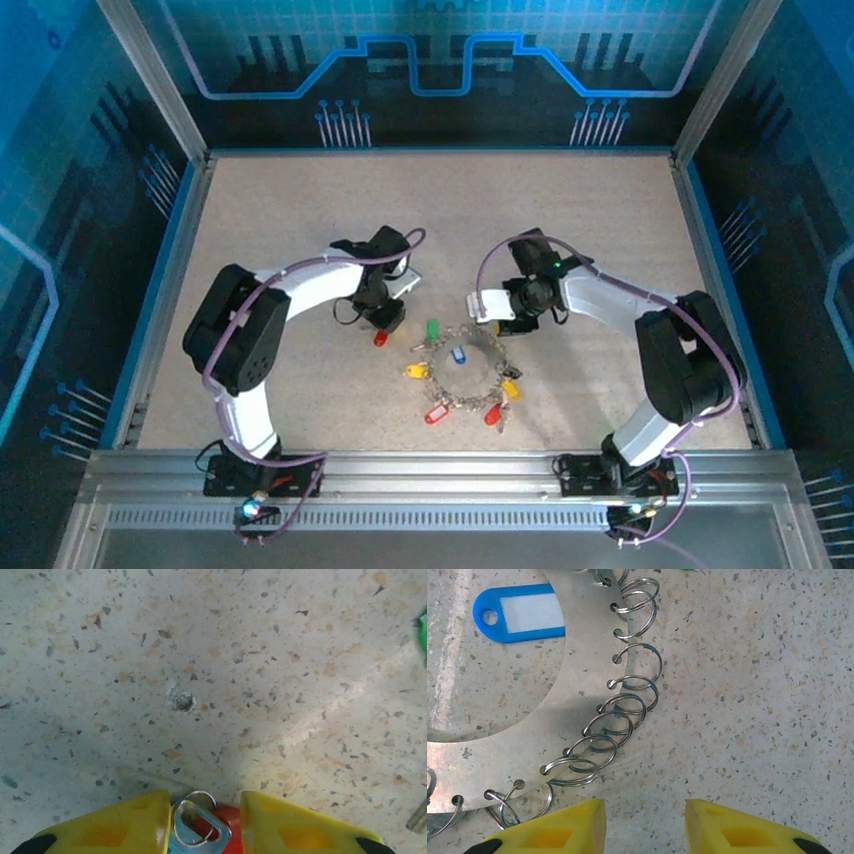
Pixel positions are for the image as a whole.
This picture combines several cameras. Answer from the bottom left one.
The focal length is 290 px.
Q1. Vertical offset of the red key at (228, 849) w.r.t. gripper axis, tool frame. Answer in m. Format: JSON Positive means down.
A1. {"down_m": 0.020}

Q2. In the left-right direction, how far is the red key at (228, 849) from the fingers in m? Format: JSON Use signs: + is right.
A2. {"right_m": 0.008}

